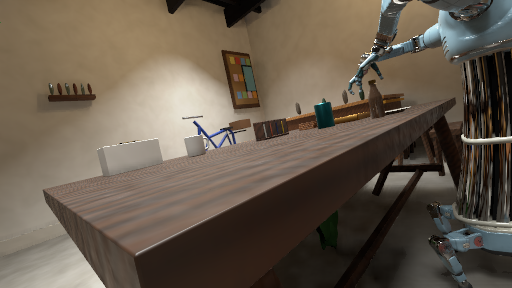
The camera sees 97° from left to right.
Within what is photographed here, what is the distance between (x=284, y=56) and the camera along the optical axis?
227.32 inches

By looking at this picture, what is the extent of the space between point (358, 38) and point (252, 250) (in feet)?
17.363

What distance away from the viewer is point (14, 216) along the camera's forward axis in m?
2.935

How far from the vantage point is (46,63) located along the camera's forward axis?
3.332 meters

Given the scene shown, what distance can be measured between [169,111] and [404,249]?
435.9cm

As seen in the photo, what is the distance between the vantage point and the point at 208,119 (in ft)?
17.077

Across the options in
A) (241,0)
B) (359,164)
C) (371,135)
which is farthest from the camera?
(241,0)

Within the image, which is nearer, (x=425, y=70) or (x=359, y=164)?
(x=359, y=164)

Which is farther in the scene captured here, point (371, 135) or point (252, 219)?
point (371, 135)

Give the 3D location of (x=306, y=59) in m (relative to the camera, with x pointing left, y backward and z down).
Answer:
(-1.198, -5.375, -2.005)

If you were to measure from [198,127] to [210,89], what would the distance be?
1572 mm

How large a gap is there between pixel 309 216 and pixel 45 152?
4.263 meters

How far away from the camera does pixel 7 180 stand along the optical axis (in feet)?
9.610

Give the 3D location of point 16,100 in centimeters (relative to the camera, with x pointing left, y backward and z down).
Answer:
(324.6, -307.1, -59.0)

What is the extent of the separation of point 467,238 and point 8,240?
448.2cm

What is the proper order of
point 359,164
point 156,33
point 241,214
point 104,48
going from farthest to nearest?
1. point 156,33
2. point 104,48
3. point 359,164
4. point 241,214

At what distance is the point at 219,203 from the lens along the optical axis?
0.567 feet

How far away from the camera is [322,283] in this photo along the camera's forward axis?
1183 millimetres

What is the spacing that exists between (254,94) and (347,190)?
19.957 feet

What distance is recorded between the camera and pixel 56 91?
337.5cm

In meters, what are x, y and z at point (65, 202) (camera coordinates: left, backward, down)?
(0.316, -0.376, 0.097)

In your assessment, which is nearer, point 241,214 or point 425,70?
point 241,214

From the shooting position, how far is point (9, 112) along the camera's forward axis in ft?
9.881
